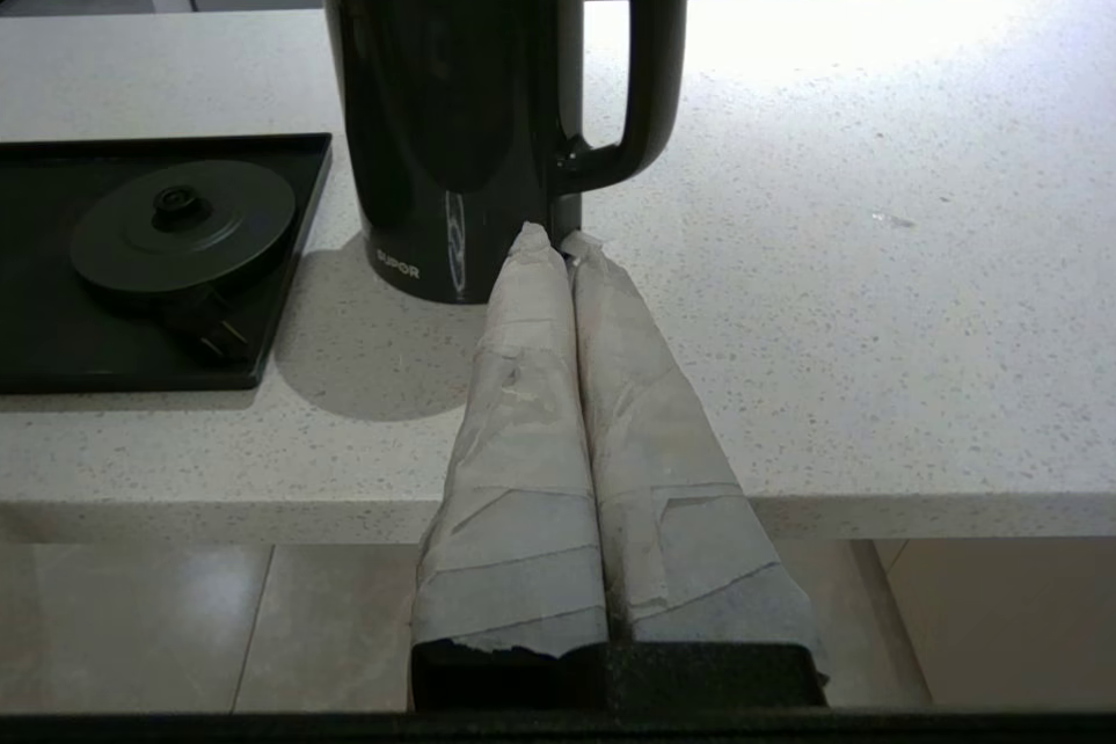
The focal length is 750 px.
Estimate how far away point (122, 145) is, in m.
0.549
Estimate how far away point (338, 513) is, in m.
0.347
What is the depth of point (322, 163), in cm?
51.9
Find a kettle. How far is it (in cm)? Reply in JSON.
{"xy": [445, 82], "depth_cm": 33.8}
